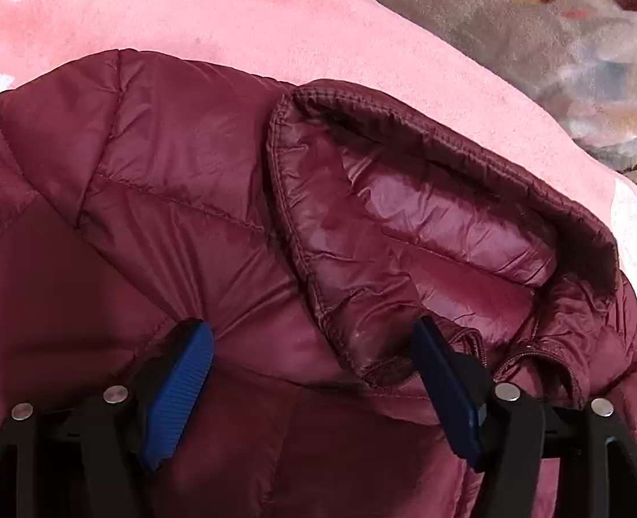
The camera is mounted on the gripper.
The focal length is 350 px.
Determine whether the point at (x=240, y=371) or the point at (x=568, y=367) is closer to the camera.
The point at (x=240, y=371)

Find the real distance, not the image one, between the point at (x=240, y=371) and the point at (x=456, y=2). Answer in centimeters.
28.0 cm

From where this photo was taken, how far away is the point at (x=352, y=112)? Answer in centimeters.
12.4 cm

